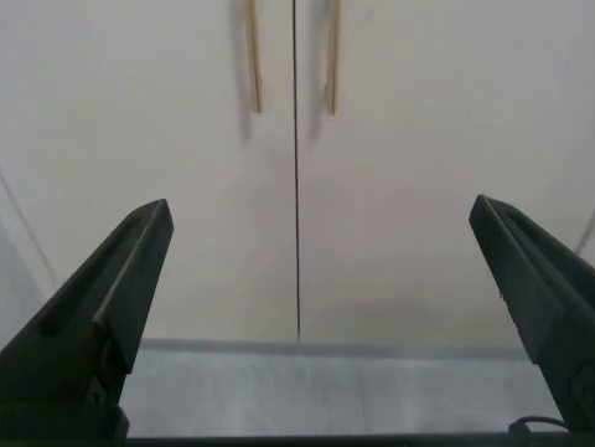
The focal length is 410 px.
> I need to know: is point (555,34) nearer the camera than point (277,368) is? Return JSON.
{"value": true}
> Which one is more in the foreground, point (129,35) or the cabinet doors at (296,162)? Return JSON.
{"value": "point (129,35)"}
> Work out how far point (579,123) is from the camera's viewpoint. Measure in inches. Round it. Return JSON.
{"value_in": 19}
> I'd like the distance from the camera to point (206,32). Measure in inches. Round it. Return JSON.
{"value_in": 16}
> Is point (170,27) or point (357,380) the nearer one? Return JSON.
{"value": "point (170,27)"}
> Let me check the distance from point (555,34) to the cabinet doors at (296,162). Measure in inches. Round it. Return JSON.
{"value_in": 12}
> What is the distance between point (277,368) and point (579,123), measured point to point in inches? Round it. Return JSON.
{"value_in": 27}
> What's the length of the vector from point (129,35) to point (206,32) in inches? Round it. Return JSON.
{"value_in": 3}
